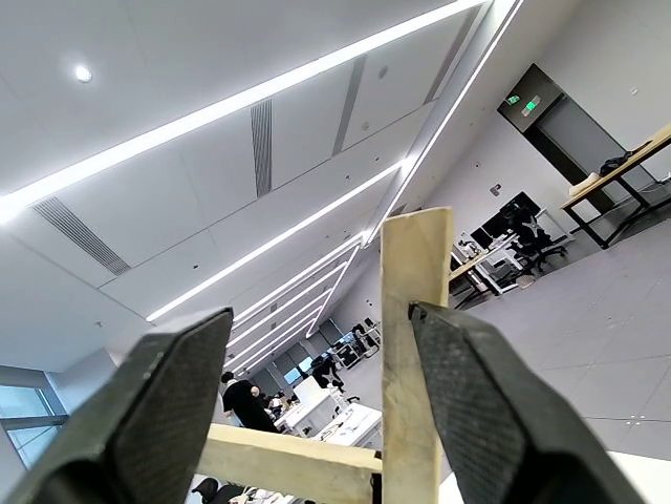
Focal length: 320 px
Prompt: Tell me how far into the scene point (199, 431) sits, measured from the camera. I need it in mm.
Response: roughly 78 mm

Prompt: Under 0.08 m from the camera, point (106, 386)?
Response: yep

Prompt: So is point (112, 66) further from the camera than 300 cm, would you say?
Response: nope

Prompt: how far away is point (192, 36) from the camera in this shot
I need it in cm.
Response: roughly 144.0 cm

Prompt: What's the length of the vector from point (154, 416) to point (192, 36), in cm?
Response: roughly 187.4 cm

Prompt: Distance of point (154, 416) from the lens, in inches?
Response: roughly 2.4 in

